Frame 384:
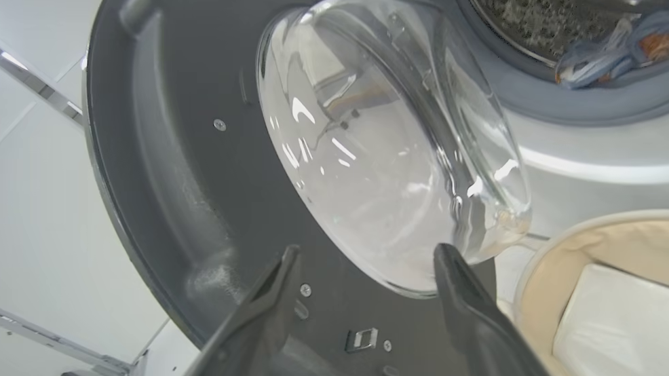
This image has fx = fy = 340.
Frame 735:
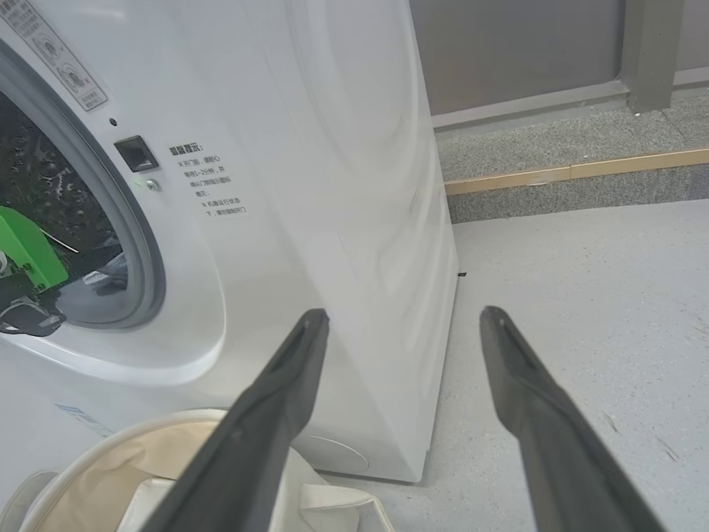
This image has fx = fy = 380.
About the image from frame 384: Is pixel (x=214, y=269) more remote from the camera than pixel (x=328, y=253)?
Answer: No.
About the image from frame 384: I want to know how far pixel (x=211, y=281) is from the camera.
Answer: Pixel (x=211, y=281) sits 18.5 centimetres from the camera.
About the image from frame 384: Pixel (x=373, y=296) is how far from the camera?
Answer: Pixel (x=373, y=296) is at a depth of 22.9 centimetres.
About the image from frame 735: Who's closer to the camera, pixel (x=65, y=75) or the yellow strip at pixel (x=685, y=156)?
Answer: When pixel (x=65, y=75) and the yellow strip at pixel (x=685, y=156) are compared by distance to the camera, the closer is pixel (x=65, y=75).
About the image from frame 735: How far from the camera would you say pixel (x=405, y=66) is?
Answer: Relative to the camera, pixel (x=405, y=66) sits at a depth of 47.6 centimetres.
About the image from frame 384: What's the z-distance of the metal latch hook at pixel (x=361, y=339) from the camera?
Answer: The metal latch hook at pixel (x=361, y=339) sits 22.1 centimetres from the camera.
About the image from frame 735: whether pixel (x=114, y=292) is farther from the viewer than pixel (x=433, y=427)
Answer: No.
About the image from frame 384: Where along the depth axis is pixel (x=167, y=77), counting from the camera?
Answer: Seen from the camera, pixel (x=167, y=77) lies at a depth of 19.6 centimetres.
